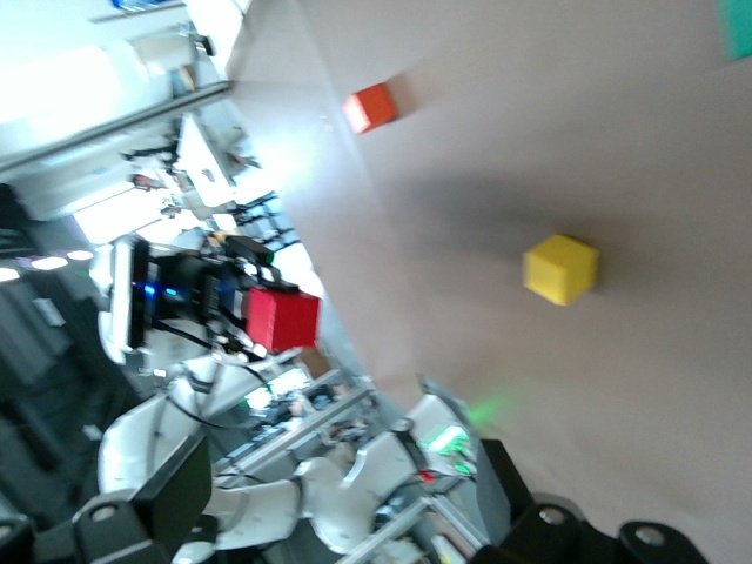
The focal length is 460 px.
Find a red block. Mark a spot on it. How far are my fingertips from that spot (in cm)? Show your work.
Where the fingertips would meet: pixel (349, 449), depth ~ 16.4 cm
Red block: pixel (283, 320), depth ~ 39.9 cm
Forward = object depth - fingertip depth = 39.9 - 16.4 = 23.5 cm
Right of the fingertips ~ -7.3 cm
Down from the fingertips ~ -2.8 cm
Straight-line distance = sqrt(forward**2 + right**2 + down**2) = sqrt(23.5**2 + (-7.3)**2 + (-2.8)**2) = 24.8 cm
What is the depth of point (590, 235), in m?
0.458
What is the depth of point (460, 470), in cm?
104.5
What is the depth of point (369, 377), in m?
1.579
